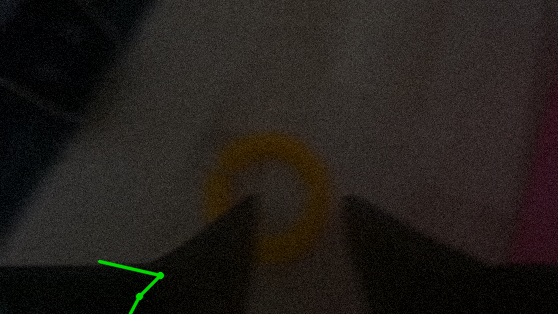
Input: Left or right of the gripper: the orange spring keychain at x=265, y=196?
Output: left
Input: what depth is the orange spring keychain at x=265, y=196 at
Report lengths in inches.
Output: approx. 4.7 in
